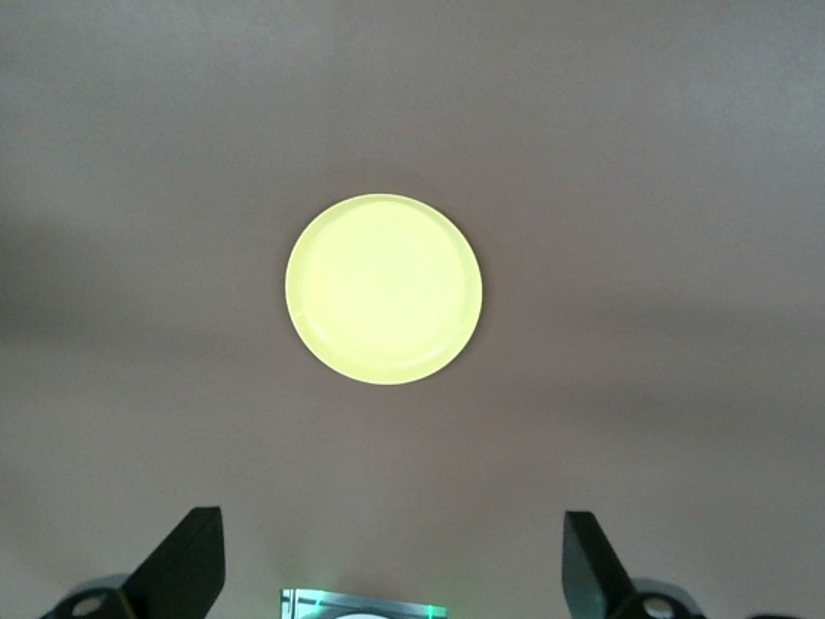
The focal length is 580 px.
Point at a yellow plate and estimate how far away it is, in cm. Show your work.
Pixel: (382, 279)
Edge pixels: (285, 289), (481, 289)
Span in the image = 481 - 285 = 196 px
True span ≈ 18.6 cm
Depth = focal length * true span / span in the image = 580 * 18.6 / 196 = 55.0 cm
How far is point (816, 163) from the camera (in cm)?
51.5
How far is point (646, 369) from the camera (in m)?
0.576
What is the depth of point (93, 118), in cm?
52.6
